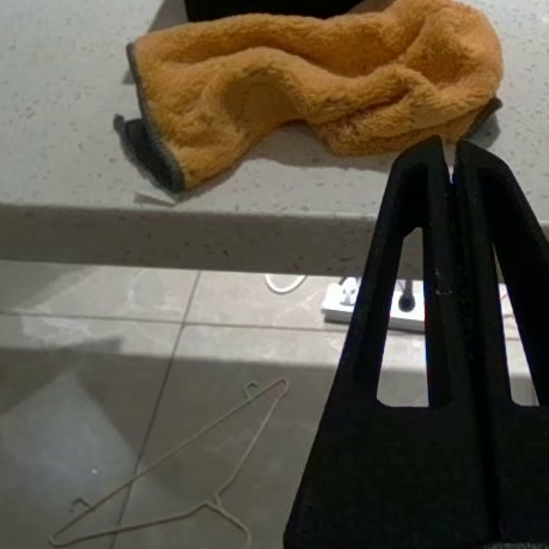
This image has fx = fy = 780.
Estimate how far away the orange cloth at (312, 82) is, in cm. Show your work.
Actual span ~ 17.0 cm
Edges: (142, 114), (500, 48)
Span in pixels = sqrt((500 - 142)**2 + (114 - 48)**2) = 364 px
Distance from the camera = focal length * actual span / span in pixels = 780 * 17.0 / 364 = 36.4 cm
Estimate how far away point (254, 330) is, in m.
1.51
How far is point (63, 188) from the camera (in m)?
0.35
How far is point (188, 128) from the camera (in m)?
0.34
